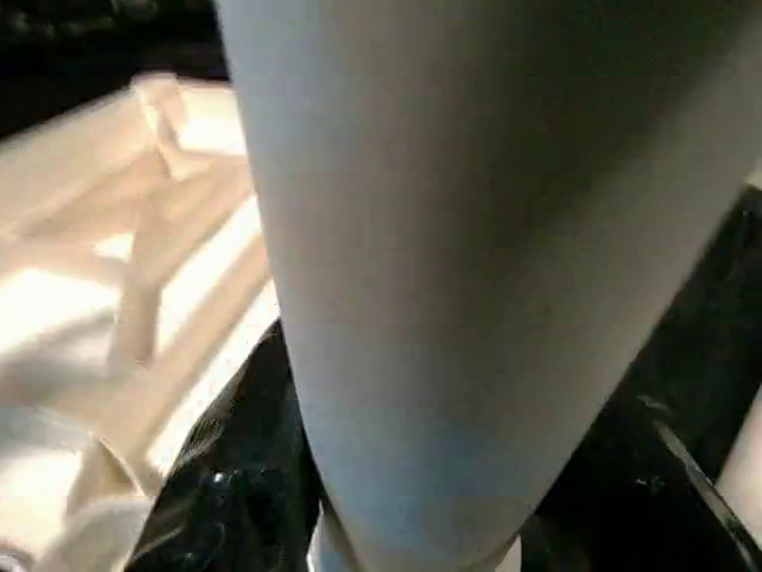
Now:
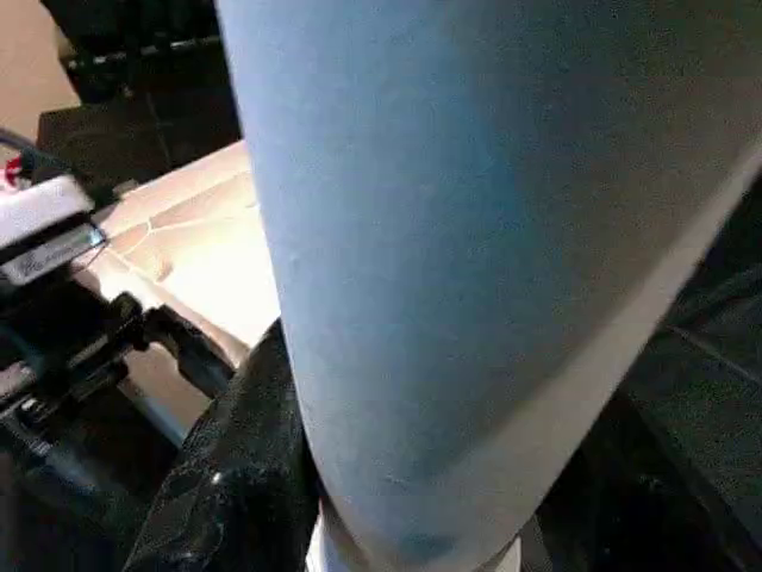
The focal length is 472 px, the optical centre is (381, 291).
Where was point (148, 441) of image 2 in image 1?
out of view
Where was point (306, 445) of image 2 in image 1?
on the gripper
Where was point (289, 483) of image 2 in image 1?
on the gripper
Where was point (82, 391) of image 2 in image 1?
out of view
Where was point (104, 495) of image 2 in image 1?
out of view
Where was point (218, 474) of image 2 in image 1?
on the gripper
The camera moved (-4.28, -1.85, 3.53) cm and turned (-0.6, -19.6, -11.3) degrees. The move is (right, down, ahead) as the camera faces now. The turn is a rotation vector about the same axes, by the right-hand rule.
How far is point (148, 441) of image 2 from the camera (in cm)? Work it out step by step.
Match in image 1: out of view, so can't triangulate
Depth by eye ≈ 26.0 cm
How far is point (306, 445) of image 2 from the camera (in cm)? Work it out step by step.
Match in image 1: it moves with the camera, so can't triangulate
Depth by eye ≈ 7.8 cm
